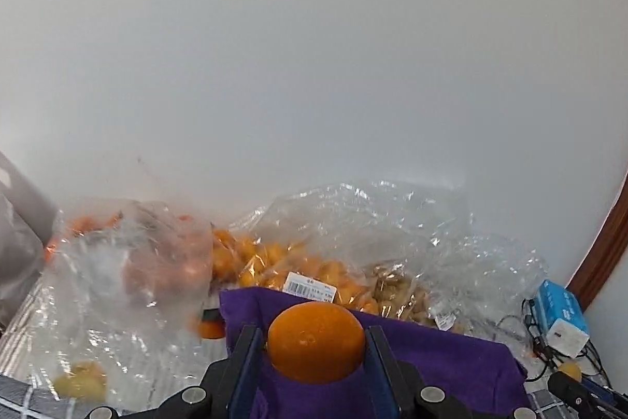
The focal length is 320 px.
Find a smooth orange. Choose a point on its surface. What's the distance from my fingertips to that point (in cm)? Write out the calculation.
Where the fingertips would meet: at (311, 335), depth: about 13.1 cm
Smooth orange: at (315, 341), depth: about 10.5 cm
Forward = object depth - fingertip depth = 10.5 - 13.1 = -2.6 cm
Right of the fingertips: about 0.1 cm
Down from the fingertips: about -0.5 cm
Distance = sqrt(forward^2 + right^2 + down^2) = sqrt((-2.6)^2 + 0.1^2 + (-0.5)^2) = 2.6 cm
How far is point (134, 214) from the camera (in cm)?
27.2
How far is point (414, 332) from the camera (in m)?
0.334
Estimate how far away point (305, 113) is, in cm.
35.1
